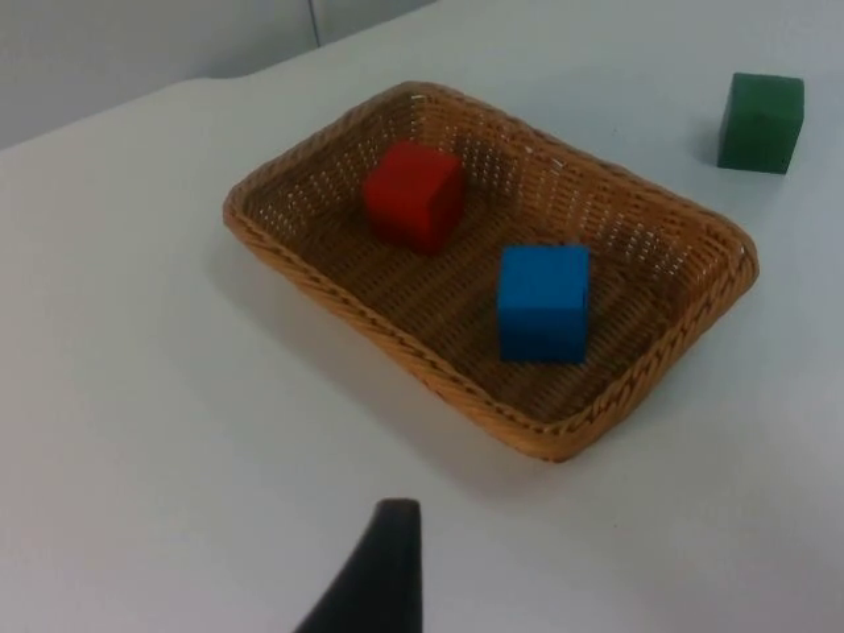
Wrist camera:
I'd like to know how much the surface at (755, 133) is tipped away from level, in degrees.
90 deg
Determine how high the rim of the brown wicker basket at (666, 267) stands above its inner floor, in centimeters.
5.5 cm
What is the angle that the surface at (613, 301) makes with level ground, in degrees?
1 deg
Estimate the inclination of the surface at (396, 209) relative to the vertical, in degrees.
1 deg
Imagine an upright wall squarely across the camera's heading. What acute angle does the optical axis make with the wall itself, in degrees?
42 deg
